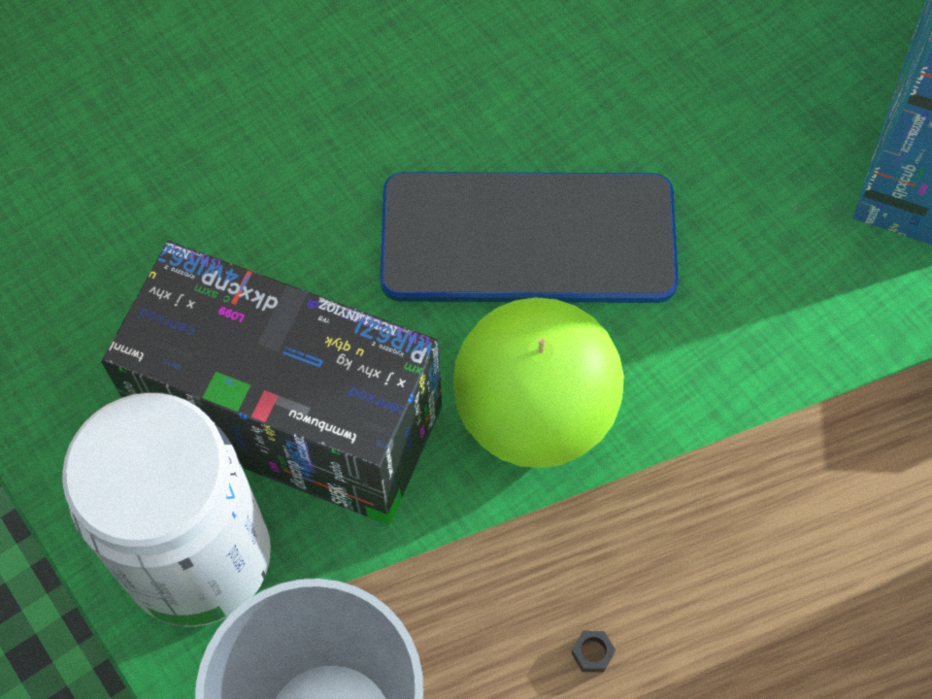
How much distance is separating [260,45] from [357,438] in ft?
0.875

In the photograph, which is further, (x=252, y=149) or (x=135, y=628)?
(x=252, y=149)

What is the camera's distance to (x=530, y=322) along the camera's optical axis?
633mm

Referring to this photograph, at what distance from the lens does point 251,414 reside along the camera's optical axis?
606 mm

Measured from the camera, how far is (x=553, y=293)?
70.5 cm

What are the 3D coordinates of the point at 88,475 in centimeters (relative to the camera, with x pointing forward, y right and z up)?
(55.2, -14.0, -4.7)

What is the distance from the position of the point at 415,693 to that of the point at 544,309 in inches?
7.00

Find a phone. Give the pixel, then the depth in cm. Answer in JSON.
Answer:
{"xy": [528, 237], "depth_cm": 71.7}

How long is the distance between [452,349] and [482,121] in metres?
0.127

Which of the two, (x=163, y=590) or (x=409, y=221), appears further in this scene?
(x=409, y=221)

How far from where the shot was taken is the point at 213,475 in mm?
551

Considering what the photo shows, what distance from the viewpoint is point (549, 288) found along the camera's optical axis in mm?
705

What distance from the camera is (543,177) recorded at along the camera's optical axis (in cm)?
73.0

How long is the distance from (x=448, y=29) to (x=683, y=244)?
171 millimetres

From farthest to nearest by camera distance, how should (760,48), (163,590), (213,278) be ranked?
(760,48)
(213,278)
(163,590)

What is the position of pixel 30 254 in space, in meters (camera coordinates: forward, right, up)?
(0.724, -0.212, 0.046)

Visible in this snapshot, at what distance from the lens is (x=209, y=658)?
0.556 m

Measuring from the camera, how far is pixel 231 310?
2.052 feet

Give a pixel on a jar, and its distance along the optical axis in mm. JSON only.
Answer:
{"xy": [167, 508], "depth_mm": 546}
